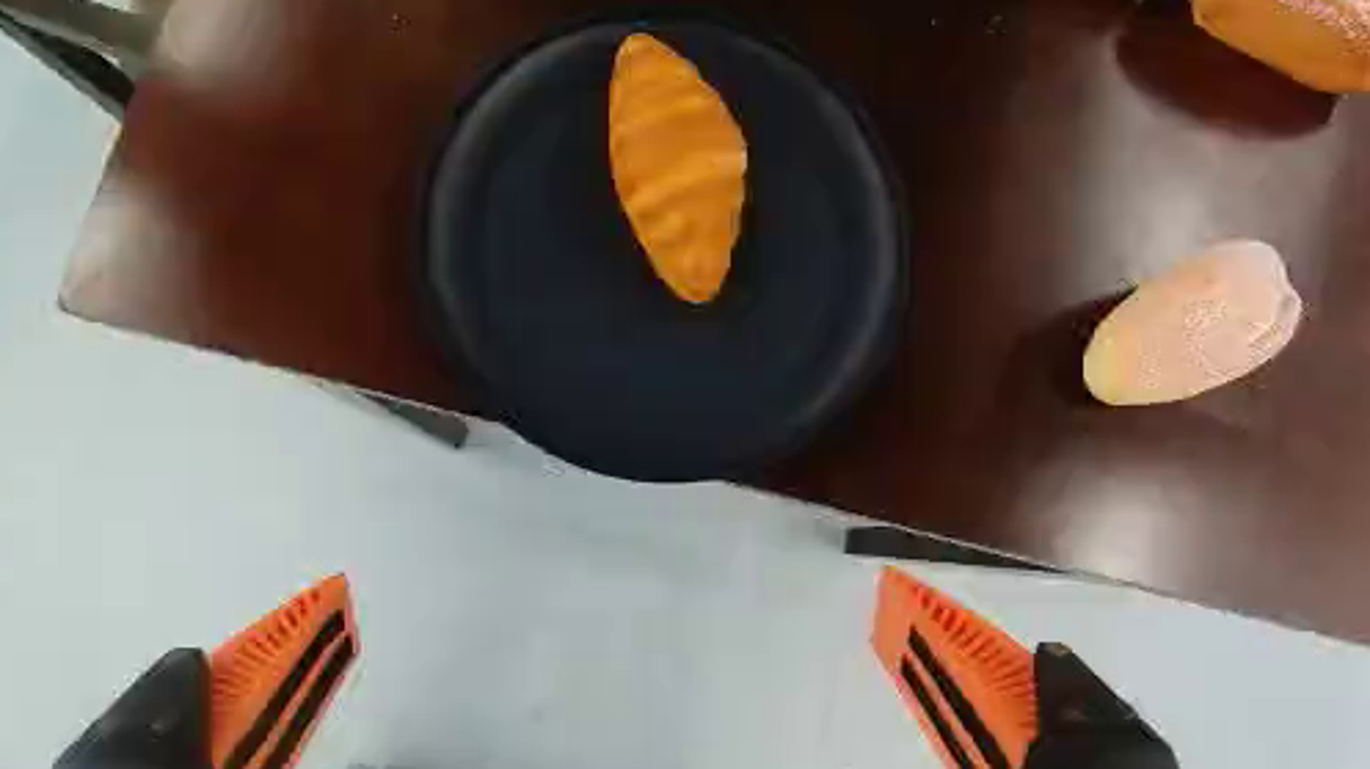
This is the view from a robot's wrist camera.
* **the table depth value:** 34.9 cm
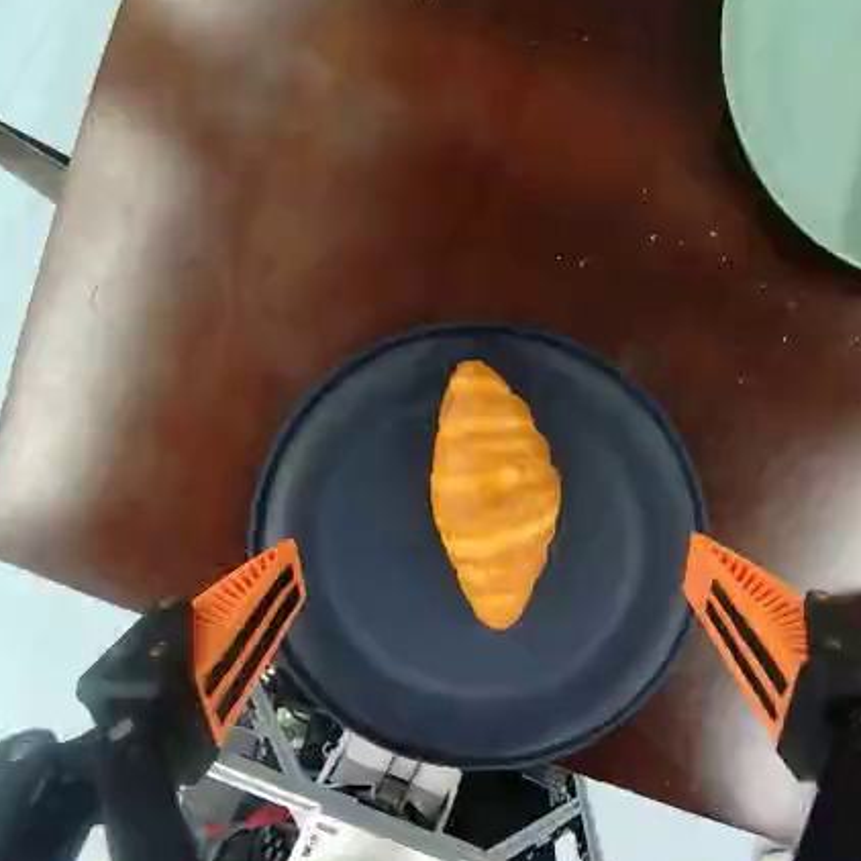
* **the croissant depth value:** 23.4 cm
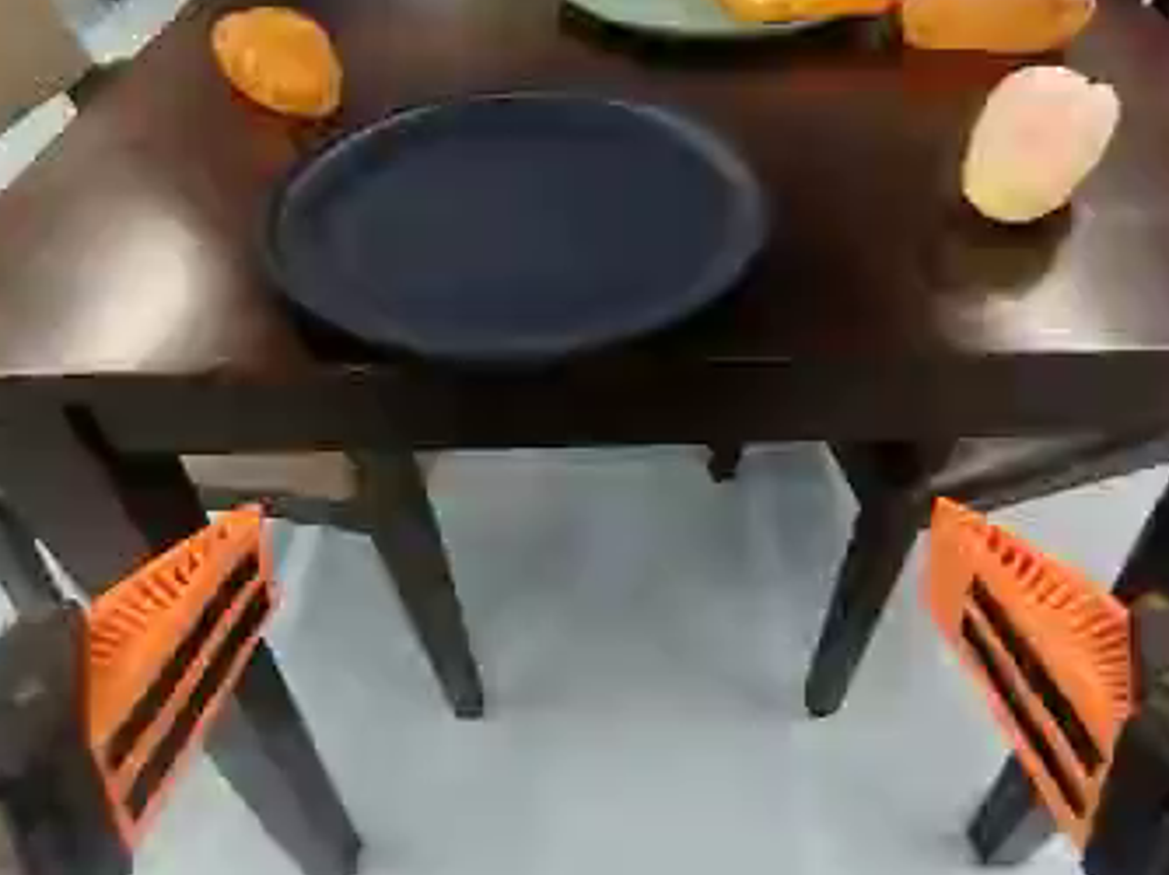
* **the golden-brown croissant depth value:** 52.1 cm
